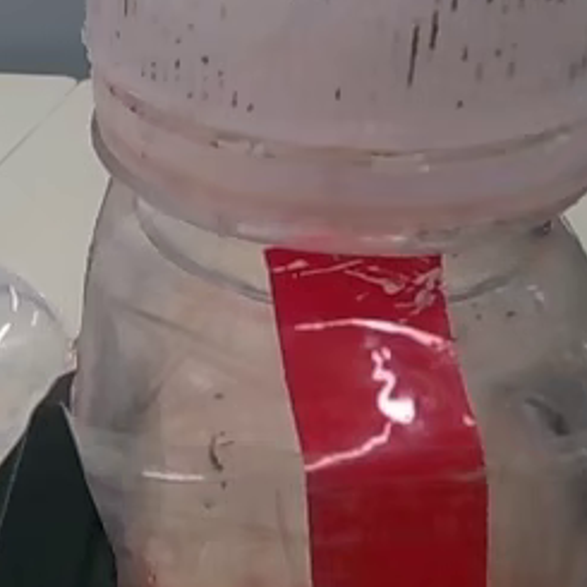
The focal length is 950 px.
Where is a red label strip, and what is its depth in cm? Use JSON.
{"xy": [372, 370], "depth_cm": 5.8}
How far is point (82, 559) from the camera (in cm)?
6.2
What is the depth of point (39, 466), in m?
0.07
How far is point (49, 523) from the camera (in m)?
0.07
